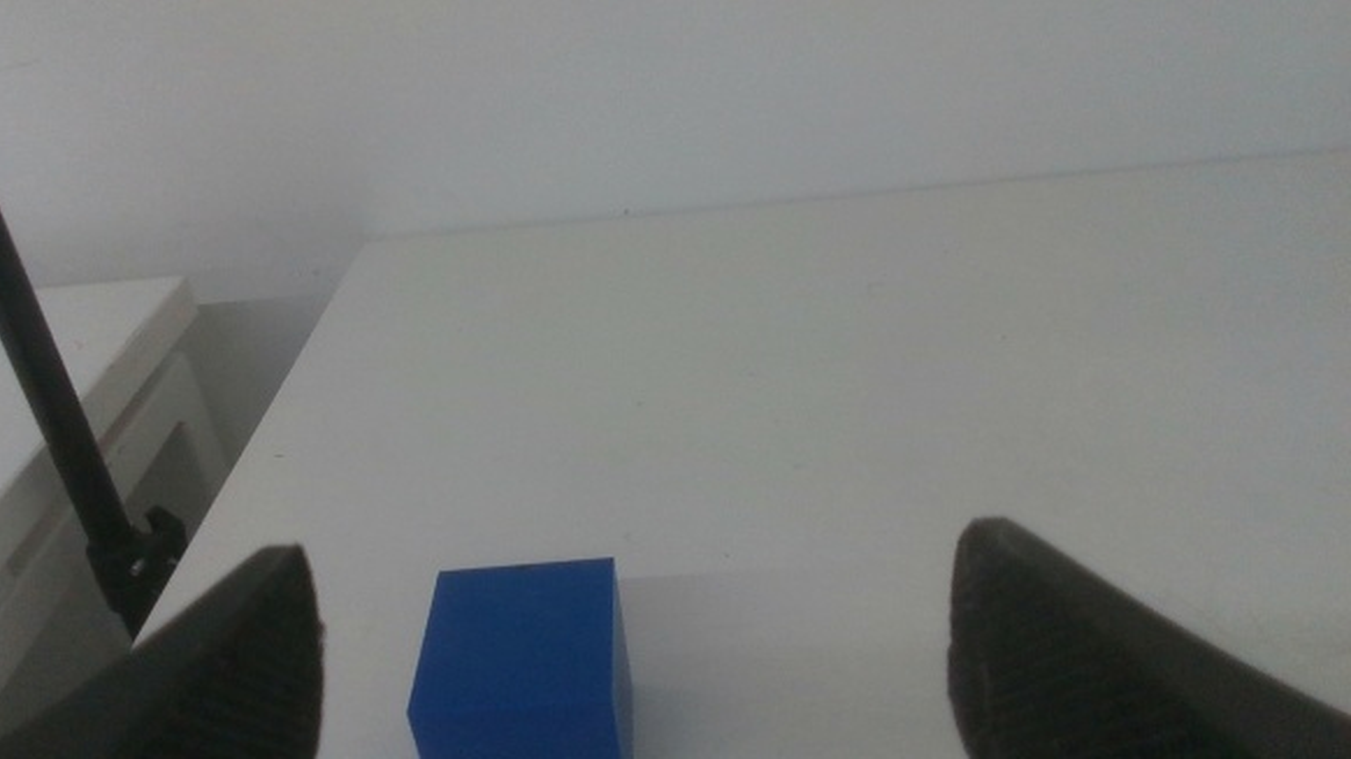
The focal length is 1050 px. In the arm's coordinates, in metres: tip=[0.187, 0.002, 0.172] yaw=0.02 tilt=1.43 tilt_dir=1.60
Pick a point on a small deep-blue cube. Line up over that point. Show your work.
Small deep-blue cube: at (523, 692)
Where the gripper would land: below the picture
Gap right in the picture ~ -0.035 m
Gap up in the picture ~ 0.096 m
Picture right, in the arm's axes = (cos(yaw), sin(yaw)) = (cos(0.02), sin(0.02)) = (1.000, 0.020)
Picture up, in the arm's axes = (-sin(yaw), cos(yaw)) = (-0.020, 1.000)
Move = gap right * picture right + gap up * picture up = -0.035 * (1.000, 0.020) + 0.096 * (-0.020, 1.000) = (-0.037, 0.095) m
Goal = tip + move = (0.187, 0.002) + (-0.037, 0.095) = (0.150, 0.097) m
Distance to move = sqrt((-0.037)**2 + 0.095**2) = 0.102 m
Lined up before moving (within 0.02 m)? 0.102 >= 0.02, so no
